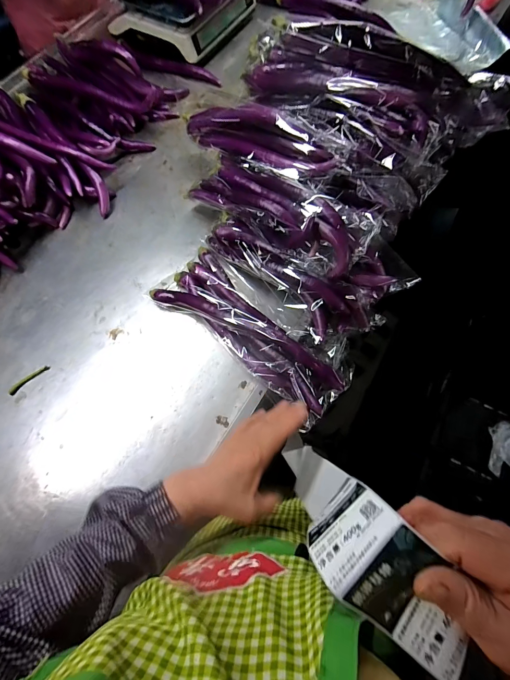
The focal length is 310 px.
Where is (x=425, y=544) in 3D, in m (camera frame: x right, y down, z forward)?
(0.101, 0.121, 0.183)

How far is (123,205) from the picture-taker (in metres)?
0.735

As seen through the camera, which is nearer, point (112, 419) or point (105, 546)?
point (105, 546)

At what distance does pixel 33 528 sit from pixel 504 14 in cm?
170.2

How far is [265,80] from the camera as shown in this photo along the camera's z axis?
1.922ft

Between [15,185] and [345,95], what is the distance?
0.647m

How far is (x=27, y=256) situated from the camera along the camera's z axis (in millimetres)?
705

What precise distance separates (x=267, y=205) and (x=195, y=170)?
31.6cm

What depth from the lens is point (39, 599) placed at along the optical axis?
27.3 centimetres

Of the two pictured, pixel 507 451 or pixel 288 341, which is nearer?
pixel 288 341

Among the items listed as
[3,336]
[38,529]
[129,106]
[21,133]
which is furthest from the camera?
[129,106]

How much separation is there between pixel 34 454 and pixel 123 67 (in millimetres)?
1008

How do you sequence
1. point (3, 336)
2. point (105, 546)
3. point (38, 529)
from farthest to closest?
point (3, 336) → point (38, 529) → point (105, 546)

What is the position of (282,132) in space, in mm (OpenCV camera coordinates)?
(48, -364, 544)

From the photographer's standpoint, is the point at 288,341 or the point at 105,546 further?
the point at 288,341

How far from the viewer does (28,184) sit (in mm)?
633

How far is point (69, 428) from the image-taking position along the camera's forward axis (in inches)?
22.03

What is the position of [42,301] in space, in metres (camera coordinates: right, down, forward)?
(-0.445, -0.080, 0.650)

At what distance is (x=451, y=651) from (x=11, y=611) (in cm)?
33.4

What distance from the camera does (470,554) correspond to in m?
0.178

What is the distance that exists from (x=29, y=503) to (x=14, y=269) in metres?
0.478

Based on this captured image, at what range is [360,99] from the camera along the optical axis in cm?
50.0

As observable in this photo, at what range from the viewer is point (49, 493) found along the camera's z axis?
0.522m
